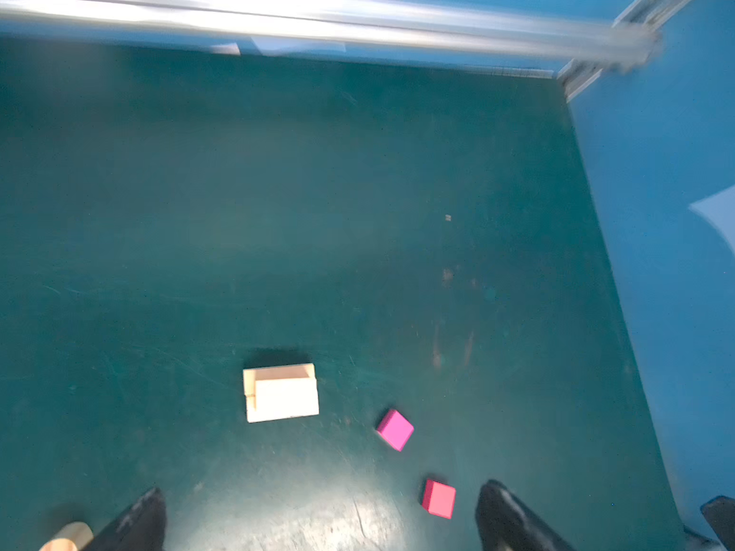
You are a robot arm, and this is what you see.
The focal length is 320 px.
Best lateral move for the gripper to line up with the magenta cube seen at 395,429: right.
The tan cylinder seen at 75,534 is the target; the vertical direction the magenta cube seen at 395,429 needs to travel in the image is down.
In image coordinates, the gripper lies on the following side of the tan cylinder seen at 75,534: right.
